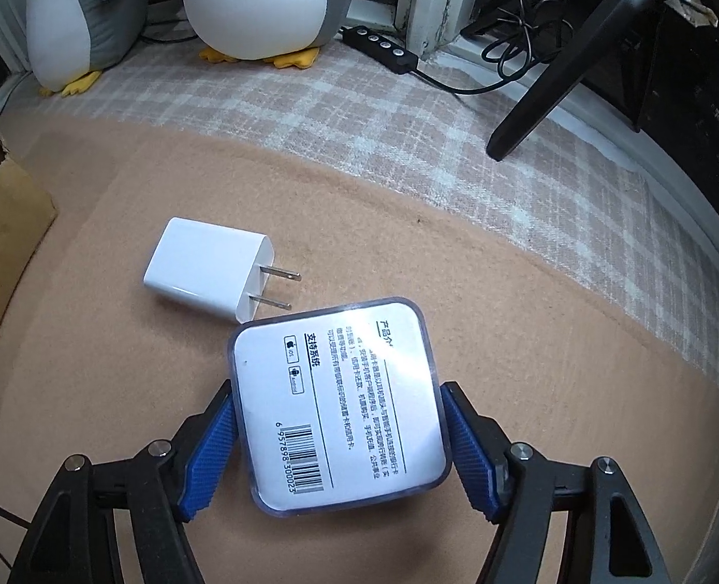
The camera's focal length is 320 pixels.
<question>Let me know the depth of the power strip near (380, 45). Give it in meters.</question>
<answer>0.191 meters</answer>
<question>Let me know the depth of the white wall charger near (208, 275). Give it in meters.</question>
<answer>0.110 meters</answer>
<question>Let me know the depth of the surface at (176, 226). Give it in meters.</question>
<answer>0.116 meters</answer>
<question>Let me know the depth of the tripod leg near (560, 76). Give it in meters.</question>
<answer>0.116 meters</answer>
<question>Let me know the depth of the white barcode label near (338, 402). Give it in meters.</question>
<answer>0.093 meters</answer>
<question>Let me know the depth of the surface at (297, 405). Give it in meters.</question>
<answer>0.092 meters</answer>
